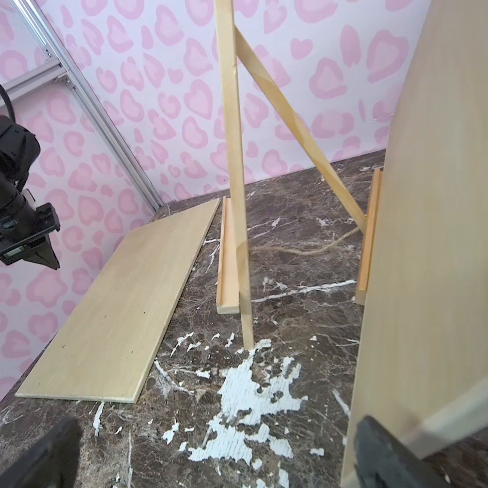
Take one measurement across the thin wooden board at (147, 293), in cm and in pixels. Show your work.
Actual size ~ 45.5 cm
Opposite edges: (74, 399), (212, 200)
Apparent size = sqrt((212 - 74)**2 + (399 - 200)**2) = 242 px
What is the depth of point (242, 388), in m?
0.320
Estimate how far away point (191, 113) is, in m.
0.673
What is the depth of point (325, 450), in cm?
24.3
